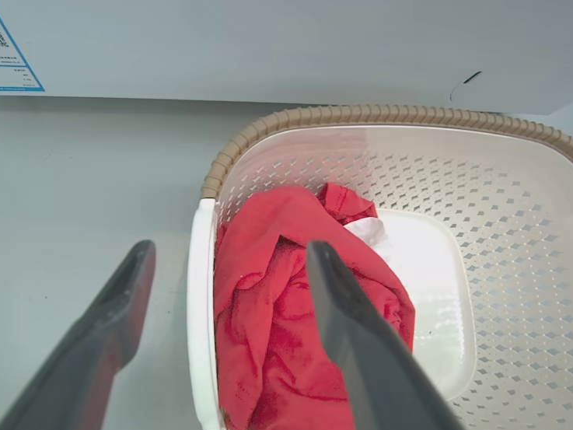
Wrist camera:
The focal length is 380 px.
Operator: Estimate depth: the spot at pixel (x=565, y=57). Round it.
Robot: Roughly 35 centimeters.
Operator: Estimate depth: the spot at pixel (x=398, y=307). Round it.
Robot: Roughly 26 centimeters.
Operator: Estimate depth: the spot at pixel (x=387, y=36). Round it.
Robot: Roughly 30 centimeters.
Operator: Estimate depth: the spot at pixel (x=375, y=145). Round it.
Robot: Roughly 27 centimeters.
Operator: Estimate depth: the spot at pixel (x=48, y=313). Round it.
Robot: Roughly 29 centimeters.
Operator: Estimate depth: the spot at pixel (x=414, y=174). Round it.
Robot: Roughly 32 centimeters.
